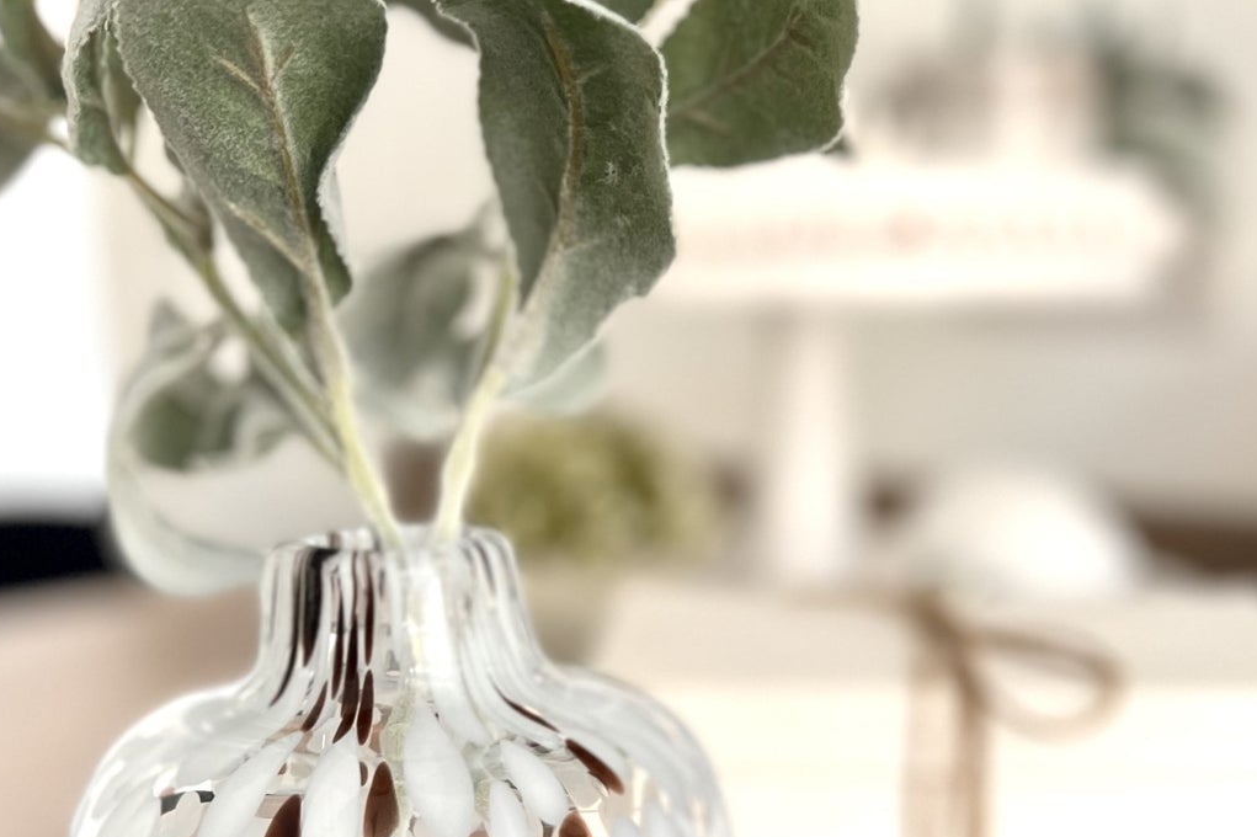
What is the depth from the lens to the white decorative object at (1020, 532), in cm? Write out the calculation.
Edges: (894, 547), (1145, 553)
Real span across the line of sight ≈ 11.2 cm
Apparent span = √((1145 - 894)² + (553 - 547)²) = 251 px
Focal length ≈ 1730 px
Depth = focal length · real span / apparent span = 1730 · 11.2 / 251 = 77.2 cm
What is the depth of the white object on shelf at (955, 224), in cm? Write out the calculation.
Edges: (674, 231), (1189, 237)
Real span across the line of sight ≈ 22.4 cm
Apparent span = √((1189 - 674)² + (237 - 231)²) = 515 px
Depth = focal length · real span / apparent span = 1730 · 22.4 / 515 = 75.2 cm
